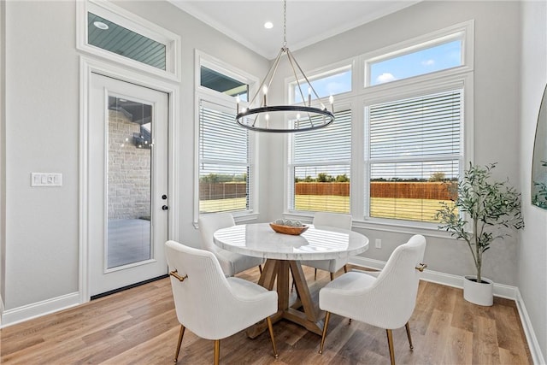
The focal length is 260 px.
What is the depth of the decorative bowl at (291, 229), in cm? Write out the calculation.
Edge pixels: (269, 226), (308, 228)
Actual span ≈ 33.3 cm
Apparent span = sqrt((308 - 269)^2 + (228 - 226)^2) = 39 px
Depth = focal length * actual span / apparent span = 260 * 33.3 / 39 = 222.0 cm
